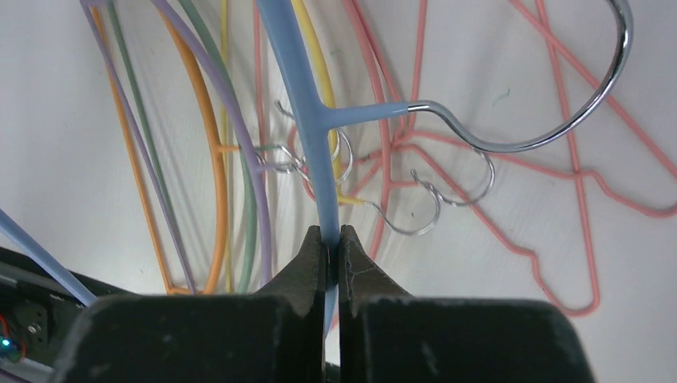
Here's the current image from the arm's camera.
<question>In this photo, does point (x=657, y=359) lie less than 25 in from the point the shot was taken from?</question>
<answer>Yes</answer>
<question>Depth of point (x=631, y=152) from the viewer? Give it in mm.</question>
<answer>Roughly 264 mm.</answer>
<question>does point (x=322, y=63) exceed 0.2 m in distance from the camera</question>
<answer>Yes</answer>
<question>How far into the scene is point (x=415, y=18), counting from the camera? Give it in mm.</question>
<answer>262 mm.</answer>
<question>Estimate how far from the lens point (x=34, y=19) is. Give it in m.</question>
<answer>Its depth is about 0.315 m.</answer>
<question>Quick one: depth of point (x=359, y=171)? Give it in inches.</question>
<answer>Roughly 12.0 in from the viewpoint.</answer>
